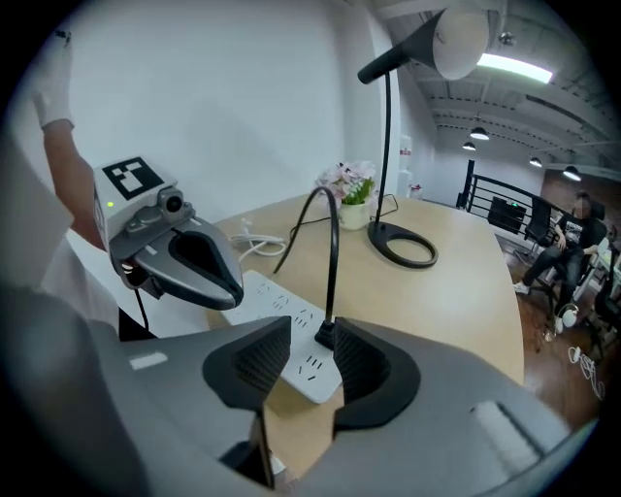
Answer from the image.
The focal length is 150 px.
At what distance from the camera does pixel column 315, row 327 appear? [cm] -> 17 cm
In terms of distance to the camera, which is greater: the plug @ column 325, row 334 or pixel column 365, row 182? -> pixel column 365, row 182
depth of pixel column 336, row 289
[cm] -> 26 cm
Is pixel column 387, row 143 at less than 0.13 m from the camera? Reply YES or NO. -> NO
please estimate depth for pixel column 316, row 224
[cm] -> 51 cm
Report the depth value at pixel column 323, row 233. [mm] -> 448 mm
